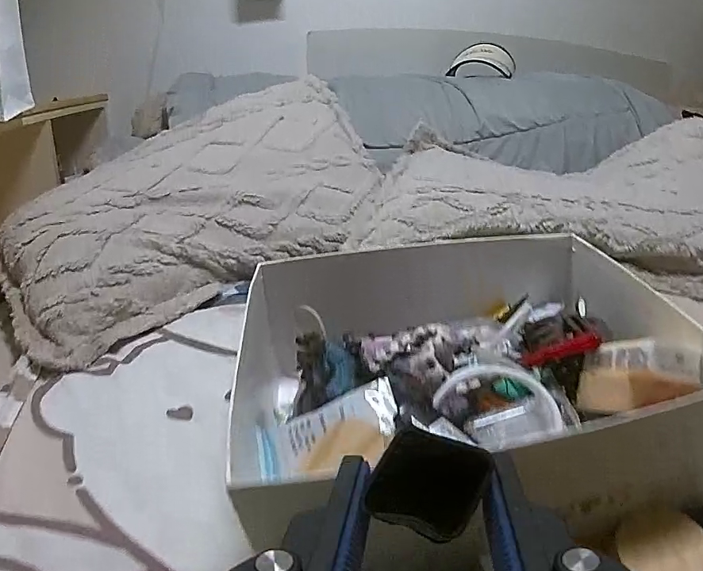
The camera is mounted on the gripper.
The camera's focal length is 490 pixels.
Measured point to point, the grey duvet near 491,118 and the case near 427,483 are 38.5 inches apart.
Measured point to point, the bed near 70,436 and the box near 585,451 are 15.6 inches apart.
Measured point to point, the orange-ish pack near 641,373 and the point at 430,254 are 8.8 inches apart.
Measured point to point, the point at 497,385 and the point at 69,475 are 13.0 inches apart.
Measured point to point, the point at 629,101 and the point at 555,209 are 23.8 inches apart.
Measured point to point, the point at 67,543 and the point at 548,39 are 59.4 inches apart.
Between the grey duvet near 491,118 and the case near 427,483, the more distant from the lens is the grey duvet.
